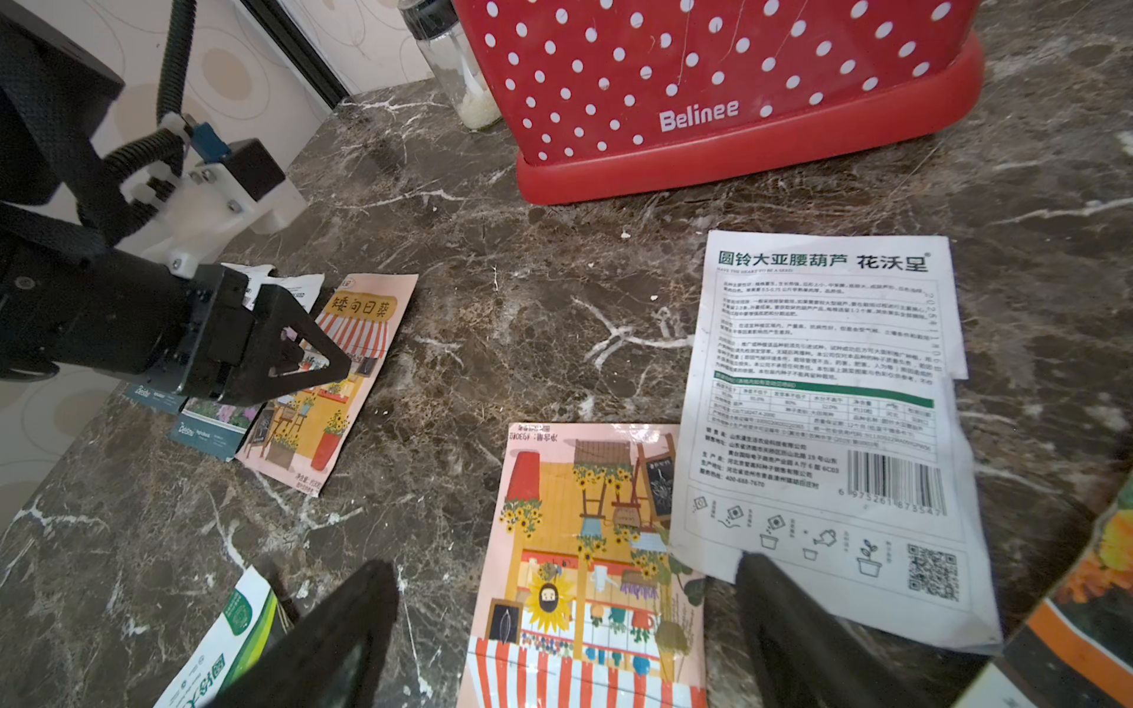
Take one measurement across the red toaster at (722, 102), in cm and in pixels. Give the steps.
True size: about 26.0 cm
Edge pixels: (496, 102), (975, 102)
Size in pixels = 975 - 496 = 479 px
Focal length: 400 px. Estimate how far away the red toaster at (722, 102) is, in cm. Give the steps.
Distance from the camera = focal length * true size / size in pixels = 400 * 26.0 / 479 = 21.7 cm
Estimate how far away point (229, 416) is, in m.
0.340
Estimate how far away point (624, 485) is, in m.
0.197
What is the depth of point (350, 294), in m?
0.359
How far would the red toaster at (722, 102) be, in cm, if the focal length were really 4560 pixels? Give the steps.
Distance from the camera = focal length * true size / size in pixels = 4560 * 26.0 / 479 = 247.5 cm
